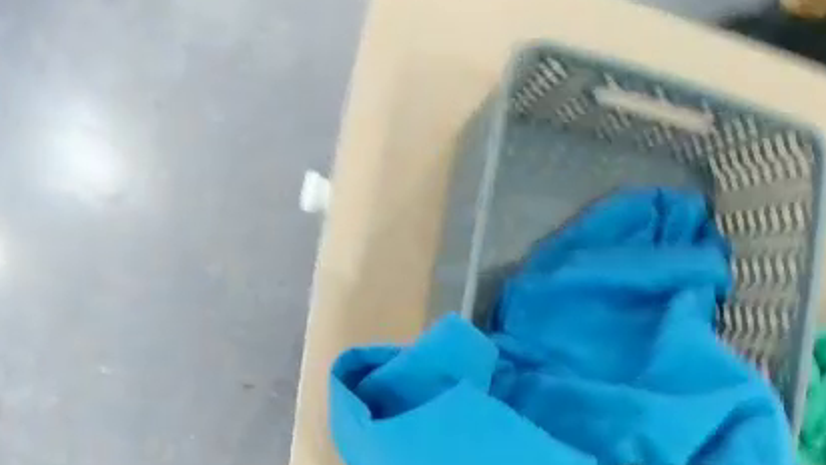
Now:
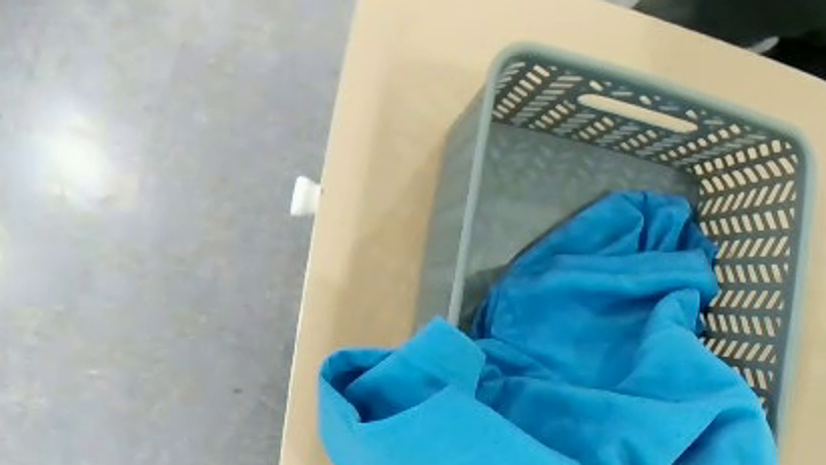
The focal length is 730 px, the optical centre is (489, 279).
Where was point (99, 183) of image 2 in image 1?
[109, 180]
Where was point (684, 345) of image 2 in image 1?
[700, 340]
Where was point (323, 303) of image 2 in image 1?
[336, 298]
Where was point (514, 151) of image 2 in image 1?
[528, 147]
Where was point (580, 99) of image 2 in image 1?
[594, 94]
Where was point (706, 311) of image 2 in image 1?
[722, 305]
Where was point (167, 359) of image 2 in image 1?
[179, 356]
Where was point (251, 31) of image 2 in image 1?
[263, 27]
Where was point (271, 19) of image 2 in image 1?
[283, 15]
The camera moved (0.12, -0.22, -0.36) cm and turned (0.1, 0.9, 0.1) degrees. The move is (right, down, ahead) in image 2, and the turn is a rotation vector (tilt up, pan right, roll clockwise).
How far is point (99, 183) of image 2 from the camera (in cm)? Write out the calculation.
Match in image 1: (109, 180)
Lens distortion: too large to triangulate
Depth: about 119.3 cm
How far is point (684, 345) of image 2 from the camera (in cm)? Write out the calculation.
Match in image 1: (700, 340)
Lens distortion: small
Without the rotation = (700, 340) rotated by (-0.1, -0.9, -0.1) degrees = (688, 341)
Shift in x = 688 - 684 = 4 px, too small to triangulate
Depth: about 41.9 cm
